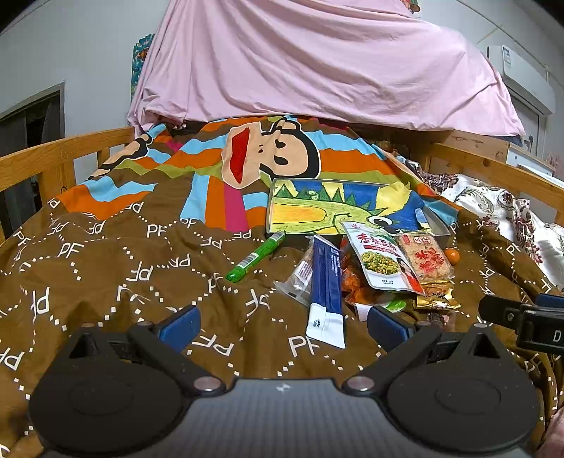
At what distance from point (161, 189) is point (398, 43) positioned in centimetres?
93.2

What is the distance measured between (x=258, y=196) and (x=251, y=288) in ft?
1.030

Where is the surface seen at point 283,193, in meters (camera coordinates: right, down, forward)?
(-0.002, -0.125, 0.626)

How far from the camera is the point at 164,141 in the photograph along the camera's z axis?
30.76 inches

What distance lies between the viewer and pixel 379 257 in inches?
13.17

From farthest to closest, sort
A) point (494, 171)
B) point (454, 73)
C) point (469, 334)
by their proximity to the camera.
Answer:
point (454, 73) → point (494, 171) → point (469, 334)

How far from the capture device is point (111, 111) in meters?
0.973

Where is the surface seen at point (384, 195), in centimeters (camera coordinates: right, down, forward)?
(25.6, -12.7, 63.2)

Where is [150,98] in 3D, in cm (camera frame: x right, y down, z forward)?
(-48.3, -52.8, 74.1)

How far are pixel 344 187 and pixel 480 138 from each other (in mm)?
521

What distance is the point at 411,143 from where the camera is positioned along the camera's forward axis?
0.962 meters

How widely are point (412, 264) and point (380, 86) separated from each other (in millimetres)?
706

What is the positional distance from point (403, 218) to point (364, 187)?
14.0 centimetres

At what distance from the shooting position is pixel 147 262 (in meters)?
0.279

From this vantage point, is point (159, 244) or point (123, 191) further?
point (123, 191)

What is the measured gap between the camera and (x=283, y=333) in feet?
0.743

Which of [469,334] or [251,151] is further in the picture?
[251,151]

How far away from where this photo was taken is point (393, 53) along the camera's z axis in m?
0.693

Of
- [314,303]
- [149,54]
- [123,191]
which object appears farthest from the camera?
[149,54]

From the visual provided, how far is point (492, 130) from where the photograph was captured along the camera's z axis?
0.670 m

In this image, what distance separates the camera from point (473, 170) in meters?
0.640

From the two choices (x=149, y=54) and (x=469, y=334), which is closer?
(x=469, y=334)

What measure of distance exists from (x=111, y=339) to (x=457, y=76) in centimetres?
113.8
